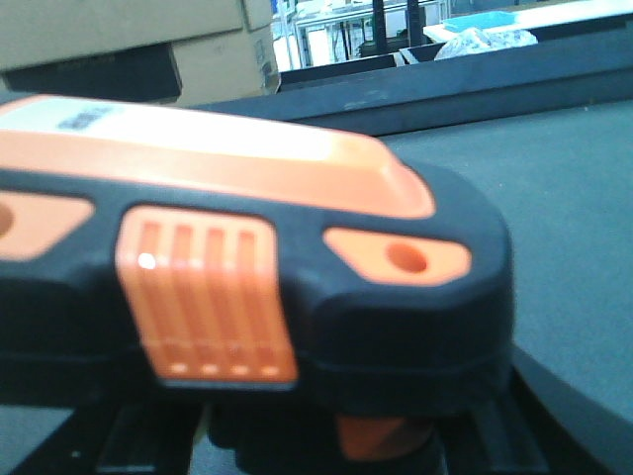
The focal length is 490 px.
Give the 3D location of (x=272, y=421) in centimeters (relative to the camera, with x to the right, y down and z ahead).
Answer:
(-0.9, 3.8, 9.2)

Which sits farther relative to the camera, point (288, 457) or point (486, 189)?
point (486, 189)

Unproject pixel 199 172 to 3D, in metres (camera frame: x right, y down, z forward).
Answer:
(-0.018, -0.007, 0.072)

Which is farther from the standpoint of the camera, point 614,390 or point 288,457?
point 614,390

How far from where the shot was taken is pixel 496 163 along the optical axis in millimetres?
538

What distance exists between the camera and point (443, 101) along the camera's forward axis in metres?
0.676

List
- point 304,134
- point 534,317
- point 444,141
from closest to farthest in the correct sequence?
point 304,134 < point 534,317 < point 444,141

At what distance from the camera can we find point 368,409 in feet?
0.255

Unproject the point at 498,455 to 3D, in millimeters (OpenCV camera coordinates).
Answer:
(26, 34, 70)

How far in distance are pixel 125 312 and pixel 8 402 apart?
0.024 m

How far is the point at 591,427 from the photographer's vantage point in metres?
0.069

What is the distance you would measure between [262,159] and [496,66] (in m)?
0.651

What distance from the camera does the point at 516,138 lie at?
1.962 ft

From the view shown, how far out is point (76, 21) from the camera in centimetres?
66.9

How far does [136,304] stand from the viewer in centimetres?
6.1

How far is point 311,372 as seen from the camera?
0.066m

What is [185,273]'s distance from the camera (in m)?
0.061

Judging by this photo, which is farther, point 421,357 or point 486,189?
point 486,189

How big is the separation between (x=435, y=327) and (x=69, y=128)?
0.214 feet

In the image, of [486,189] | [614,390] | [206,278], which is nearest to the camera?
[206,278]

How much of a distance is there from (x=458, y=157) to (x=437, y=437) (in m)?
0.529

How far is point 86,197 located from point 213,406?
47mm

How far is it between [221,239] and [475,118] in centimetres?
67.5
